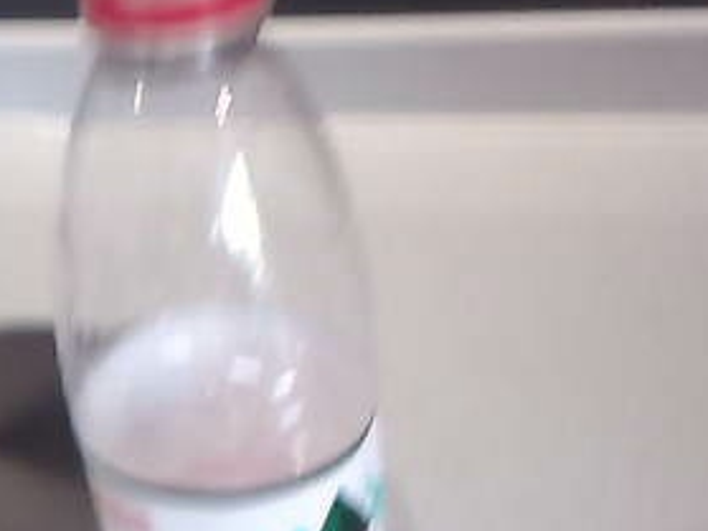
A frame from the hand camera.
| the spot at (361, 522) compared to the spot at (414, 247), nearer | spot at (361, 522) |
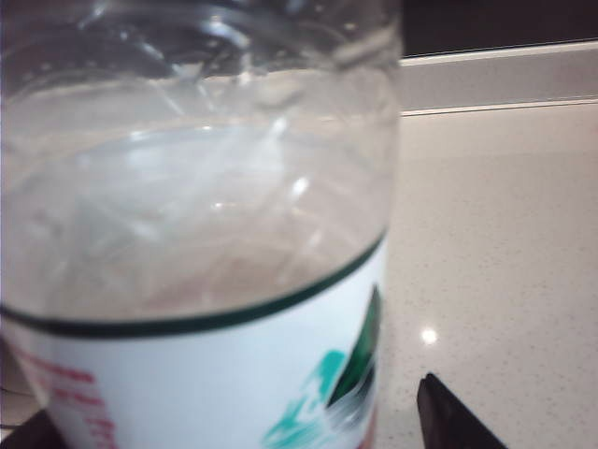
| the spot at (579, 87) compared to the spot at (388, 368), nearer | spot at (388, 368) |
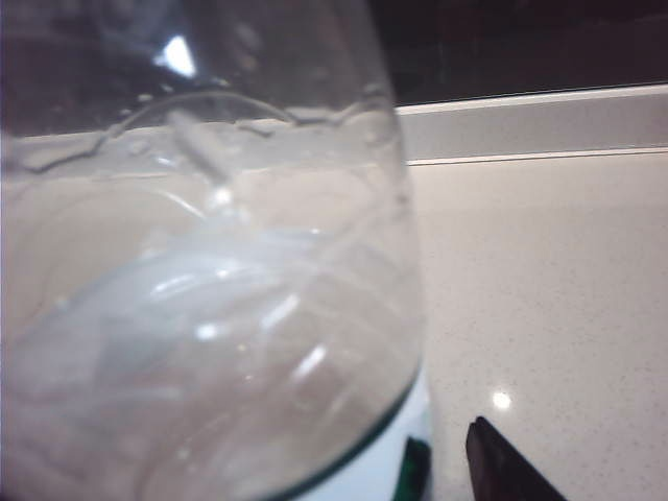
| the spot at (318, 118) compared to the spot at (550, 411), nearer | spot at (550, 411) |
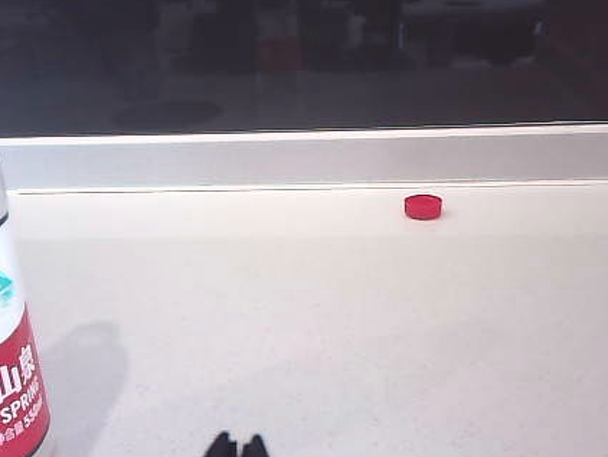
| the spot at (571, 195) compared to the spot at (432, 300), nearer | spot at (432, 300) |
